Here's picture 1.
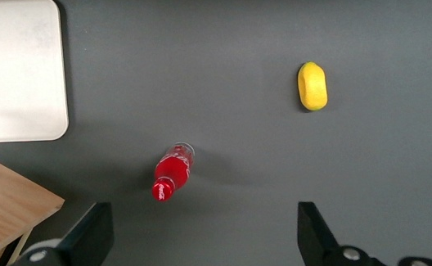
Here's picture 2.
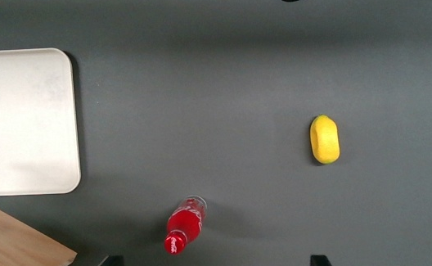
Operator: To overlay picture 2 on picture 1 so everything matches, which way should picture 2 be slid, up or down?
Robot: up
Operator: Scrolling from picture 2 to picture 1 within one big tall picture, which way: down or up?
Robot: down
